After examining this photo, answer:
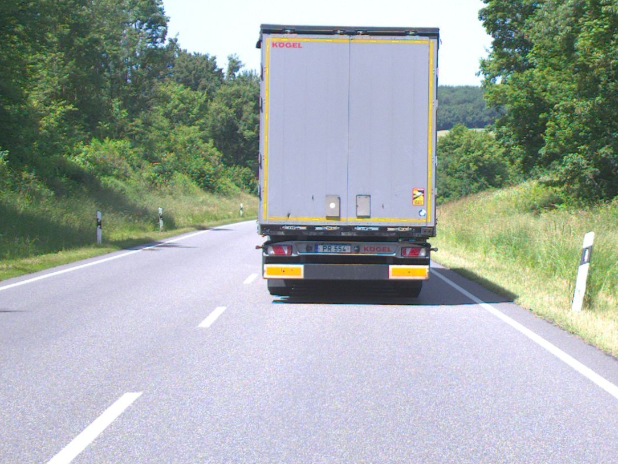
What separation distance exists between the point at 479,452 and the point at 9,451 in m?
2.83

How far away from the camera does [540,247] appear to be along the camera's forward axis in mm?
47910

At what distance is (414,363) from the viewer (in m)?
18.4

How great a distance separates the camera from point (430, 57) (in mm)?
26884

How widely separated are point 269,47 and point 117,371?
1031 cm

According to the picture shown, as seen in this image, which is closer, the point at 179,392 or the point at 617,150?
the point at 179,392

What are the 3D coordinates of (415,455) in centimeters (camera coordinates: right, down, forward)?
(64, 133, 1173)

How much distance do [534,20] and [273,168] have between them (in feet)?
169

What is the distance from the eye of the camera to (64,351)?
1928 cm

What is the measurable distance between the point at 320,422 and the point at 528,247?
35618 mm

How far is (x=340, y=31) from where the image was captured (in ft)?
87.6

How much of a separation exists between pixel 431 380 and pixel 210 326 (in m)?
7.03

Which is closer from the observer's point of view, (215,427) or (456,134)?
(215,427)

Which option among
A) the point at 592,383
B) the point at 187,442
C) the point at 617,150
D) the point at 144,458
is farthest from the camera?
the point at 617,150

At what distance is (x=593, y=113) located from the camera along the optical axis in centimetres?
6165

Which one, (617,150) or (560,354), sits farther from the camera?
(617,150)

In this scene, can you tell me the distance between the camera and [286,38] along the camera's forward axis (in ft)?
88.7

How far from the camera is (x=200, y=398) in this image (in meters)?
14.9

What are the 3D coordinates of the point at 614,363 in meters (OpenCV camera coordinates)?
(2.90, 1.24, 18.40)

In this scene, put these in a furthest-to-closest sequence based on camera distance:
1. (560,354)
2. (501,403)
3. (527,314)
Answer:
1. (527,314)
2. (560,354)
3. (501,403)

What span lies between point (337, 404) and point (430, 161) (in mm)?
12562

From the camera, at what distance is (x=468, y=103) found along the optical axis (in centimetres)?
2693

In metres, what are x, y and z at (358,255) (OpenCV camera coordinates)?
(0.69, 0.33, 26.99)
